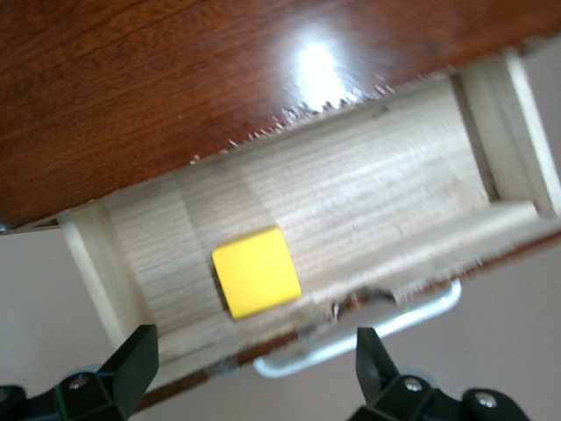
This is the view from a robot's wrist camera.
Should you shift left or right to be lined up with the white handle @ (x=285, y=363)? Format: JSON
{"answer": "right"}
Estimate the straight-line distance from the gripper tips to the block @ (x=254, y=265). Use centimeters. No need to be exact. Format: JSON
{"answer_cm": 7}
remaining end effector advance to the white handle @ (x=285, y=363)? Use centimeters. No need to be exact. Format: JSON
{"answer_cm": 8}
